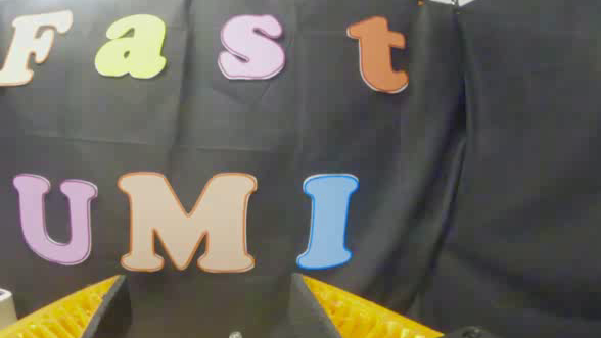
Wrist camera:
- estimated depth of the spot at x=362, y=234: 0.918 m
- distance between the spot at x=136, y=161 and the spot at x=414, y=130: 0.813 m
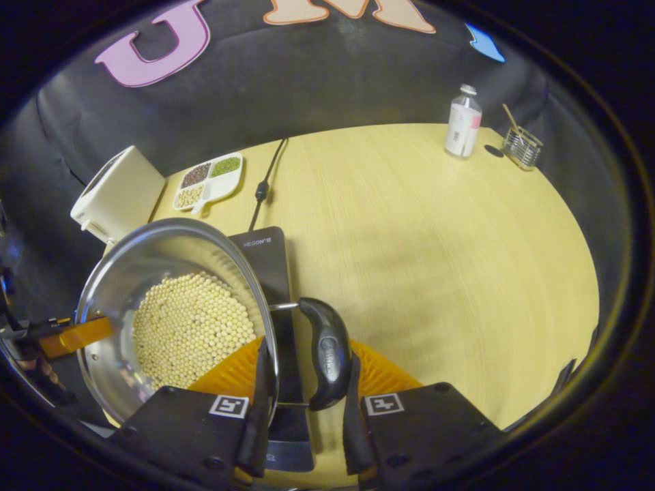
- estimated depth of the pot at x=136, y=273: 0.182 m
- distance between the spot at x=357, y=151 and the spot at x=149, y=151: 0.486 m
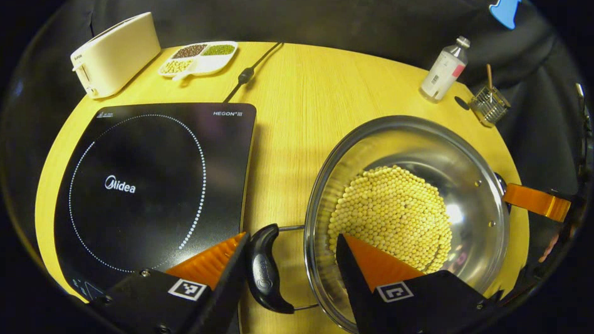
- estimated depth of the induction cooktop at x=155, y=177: 0.155 m
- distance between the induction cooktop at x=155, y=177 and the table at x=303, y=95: 0.254 m
